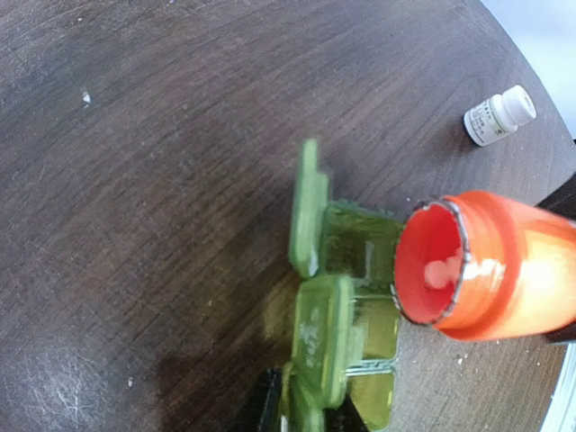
Query: What's the depth of the orange bottle located at (484, 265) in this frame?
Options: 12.0 cm | 7.2 cm | 20.2 cm | 33.8 cm
Result: 7.2 cm
Query: Compute the depth of the small white bottle located at (502, 112) in camera coordinates.
Options: 7.3 cm | 10.9 cm | 16.1 cm
Result: 16.1 cm
Query: For alignment with the small white bottle located at (502, 112), what lateral step should the arm take?
Options: left 13.6 cm | right 13.6 cm
Result: right 13.6 cm
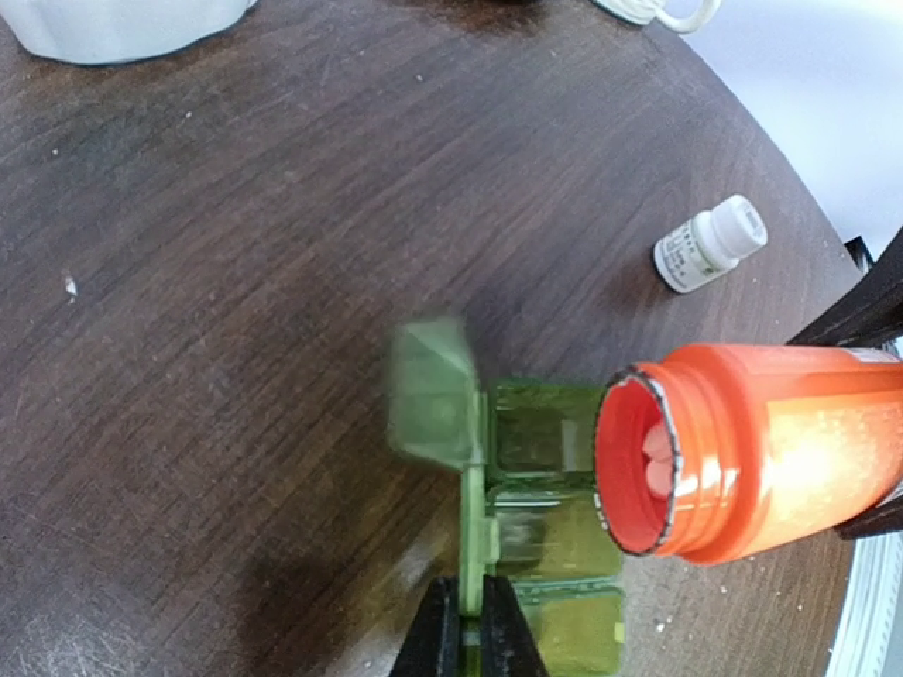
Query: What's the depth of the small white bottle located at (707, 247) in this frame?
Options: 18.5 cm | 2.0 cm | 8.8 cm | 4.2 cm
Result: 18.5 cm
Query: Compute the depth of the orange bottle located at (782, 440) in camera coordinates.
Options: 12.1 cm | 3.6 cm | 5.4 cm | 8.1 cm
Result: 8.1 cm
Query: For alignment with the orange bottle located at (782, 440), what lateral step should the arm take?
Options: right 6.4 cm | left 6.4 cm
Result: right 6.4 cm
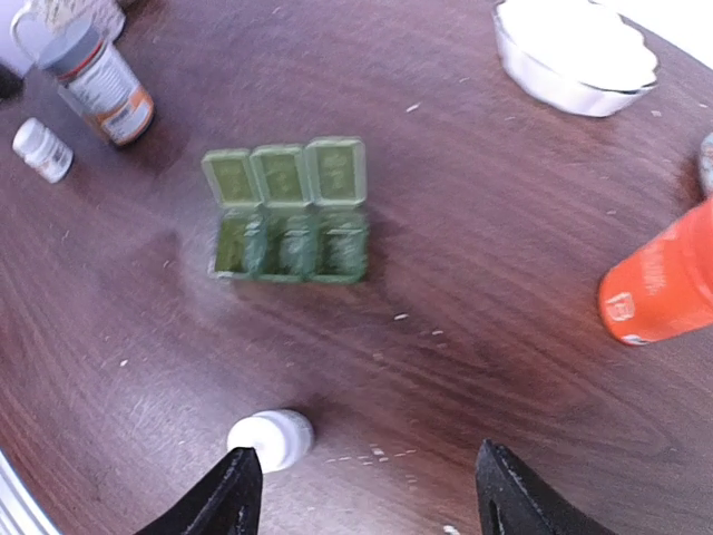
Query: What's the depth of the small white bottle located at (58, 155) in this frame?
Options: 12.5 cm | 25.7 cm | 6.0 cm
Result: 25.7 cm
Query: Compute the depth of the orange bottle located at (657, 295) in camera coordinates.
Options: 8.2 cm | 14.2 cm | 2.7 cm | 4.7 cm
Result: 14.2 cm
Query: For alignment with the small white bottle located at (58, 155), what lateral step should the arm take?
Options: left 27.9 cm | right 27.9 cm
Result: left 27.9 cm
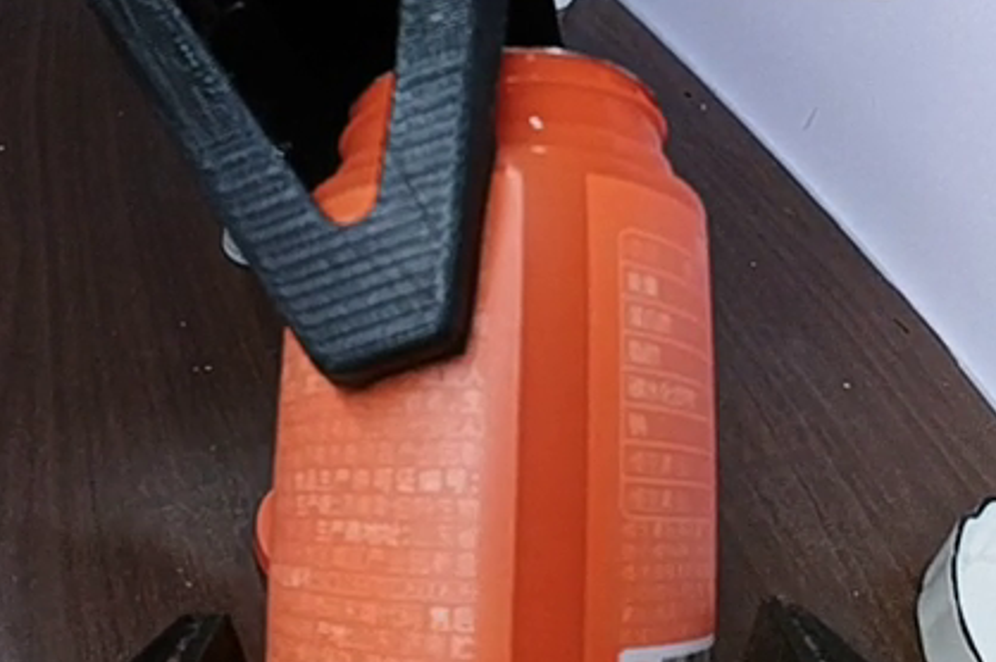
Query: What's the depth of the orange bottle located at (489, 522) in this frame?
Options: 11.0 cm | 6.9 cm | 2.7 cm | 4.4 cm
Result: 6.9 cm
Query: For alignment with the orange bottle, what lateral step should the arm take?
Result: left 0.1 cm
